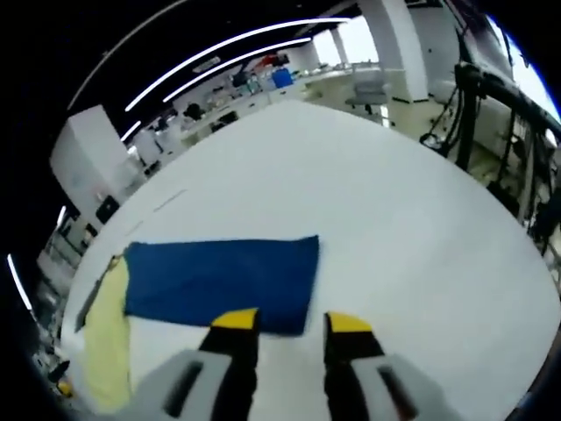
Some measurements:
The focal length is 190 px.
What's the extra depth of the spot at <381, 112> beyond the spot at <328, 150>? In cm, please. Just about 190.1 cm.
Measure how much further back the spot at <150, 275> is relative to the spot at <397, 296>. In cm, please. Looks like 11.6 cm.
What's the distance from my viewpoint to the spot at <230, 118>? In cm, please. 395.1 cm from the camera.
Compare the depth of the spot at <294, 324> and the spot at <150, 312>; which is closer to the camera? The spot at <294, 324> is nearer the lens.
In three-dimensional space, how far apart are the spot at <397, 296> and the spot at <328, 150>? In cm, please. ~25.5 cm
